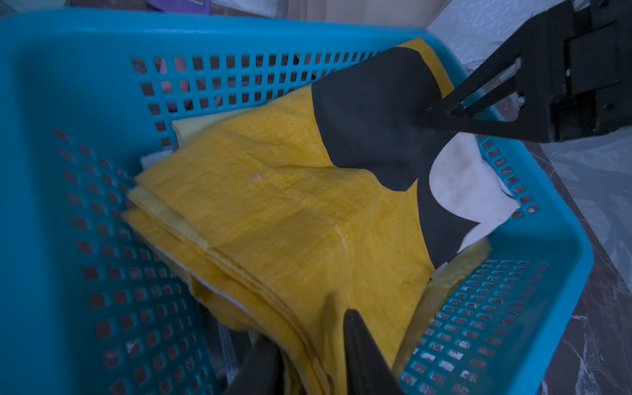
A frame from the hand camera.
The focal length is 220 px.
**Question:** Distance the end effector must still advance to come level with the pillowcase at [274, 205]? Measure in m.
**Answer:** 0.046 meters

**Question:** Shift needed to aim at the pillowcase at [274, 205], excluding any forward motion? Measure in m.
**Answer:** 0.023 meters left / 0.028 meters up

